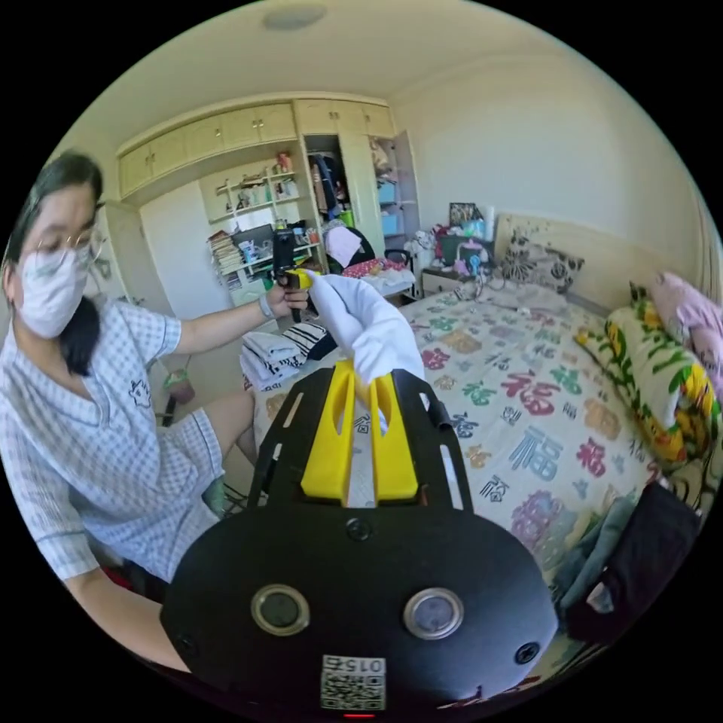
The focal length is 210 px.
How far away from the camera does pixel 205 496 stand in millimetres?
409

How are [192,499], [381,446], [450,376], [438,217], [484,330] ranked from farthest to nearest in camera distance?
[438,217], [484,330], [450,376], [192,499], [381,446]

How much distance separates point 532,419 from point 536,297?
3.338 feet

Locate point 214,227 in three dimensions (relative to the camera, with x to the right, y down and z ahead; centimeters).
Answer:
(-170.6, -159.4, 174.8)

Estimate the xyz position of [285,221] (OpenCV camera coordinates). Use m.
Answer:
(-0.938, -1.741, 2.086)

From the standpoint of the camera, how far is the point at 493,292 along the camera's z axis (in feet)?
3.922

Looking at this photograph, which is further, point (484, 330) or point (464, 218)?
point (464, 218)

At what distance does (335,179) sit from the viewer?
1.857 m

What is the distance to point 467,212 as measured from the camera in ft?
5.239

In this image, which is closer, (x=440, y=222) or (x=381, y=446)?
(x=381, y=446)

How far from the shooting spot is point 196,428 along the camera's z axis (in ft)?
1.577

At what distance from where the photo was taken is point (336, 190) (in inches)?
75.91

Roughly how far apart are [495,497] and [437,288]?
5.885ft

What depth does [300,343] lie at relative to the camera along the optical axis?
0.866 meters

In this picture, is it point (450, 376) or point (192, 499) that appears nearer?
point (192, 499)

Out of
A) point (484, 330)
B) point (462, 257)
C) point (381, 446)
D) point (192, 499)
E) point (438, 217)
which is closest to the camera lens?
point (381, 446)

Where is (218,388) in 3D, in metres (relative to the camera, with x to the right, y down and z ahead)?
(-1.309, 0.185, 1.641)

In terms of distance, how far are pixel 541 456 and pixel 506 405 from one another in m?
0.185

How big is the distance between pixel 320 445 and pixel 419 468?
0.036m

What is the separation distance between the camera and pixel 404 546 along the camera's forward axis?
1.59 inches

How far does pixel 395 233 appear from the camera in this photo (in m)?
2.470

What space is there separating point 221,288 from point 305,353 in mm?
2111

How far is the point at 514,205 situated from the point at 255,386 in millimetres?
2332
